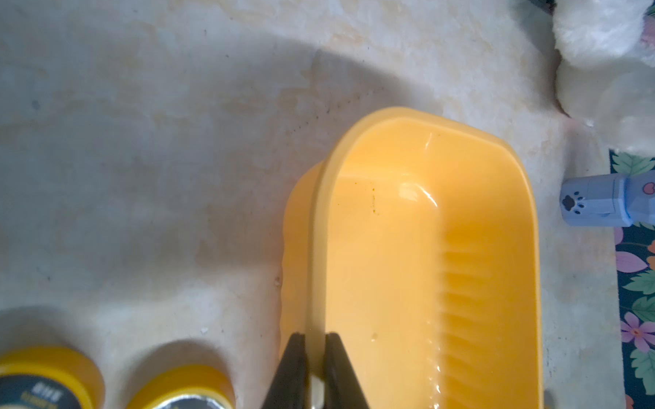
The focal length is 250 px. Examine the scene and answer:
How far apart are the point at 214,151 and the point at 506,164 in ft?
0.560

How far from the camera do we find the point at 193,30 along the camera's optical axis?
0.444ft

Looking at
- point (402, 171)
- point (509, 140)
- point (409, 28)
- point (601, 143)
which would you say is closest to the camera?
point (402, 171)

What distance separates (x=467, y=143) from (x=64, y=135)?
20.0 centimetres

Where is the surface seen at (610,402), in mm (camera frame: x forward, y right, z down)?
(394, 442, 290)

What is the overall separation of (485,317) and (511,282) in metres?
0.029

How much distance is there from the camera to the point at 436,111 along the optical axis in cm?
22.9

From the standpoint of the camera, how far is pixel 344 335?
159mm

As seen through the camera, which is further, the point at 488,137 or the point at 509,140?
the point at 509,140

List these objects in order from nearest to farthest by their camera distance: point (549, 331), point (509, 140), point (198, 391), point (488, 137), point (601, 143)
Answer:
point (198, 391), point (488, 137), point (509, 140), point (549, 331), point (601, 143)

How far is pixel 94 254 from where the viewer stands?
111 millimetres

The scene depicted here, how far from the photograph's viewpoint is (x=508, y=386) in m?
0.157

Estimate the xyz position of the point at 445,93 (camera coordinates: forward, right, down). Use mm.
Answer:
(237, 112, -100)

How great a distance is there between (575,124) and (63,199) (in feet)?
1.875

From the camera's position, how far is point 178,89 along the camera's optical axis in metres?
0.130

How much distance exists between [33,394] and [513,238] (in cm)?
24.6

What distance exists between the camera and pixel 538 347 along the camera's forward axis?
147 mm

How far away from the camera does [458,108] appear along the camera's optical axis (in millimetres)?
245

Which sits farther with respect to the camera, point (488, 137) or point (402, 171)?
point (402, 171)

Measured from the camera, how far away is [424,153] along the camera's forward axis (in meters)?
0.150

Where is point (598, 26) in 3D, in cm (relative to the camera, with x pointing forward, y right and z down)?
(24.6, 26.3, -16.1)

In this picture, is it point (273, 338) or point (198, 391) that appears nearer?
point (198, 391)

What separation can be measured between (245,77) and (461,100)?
0.211m
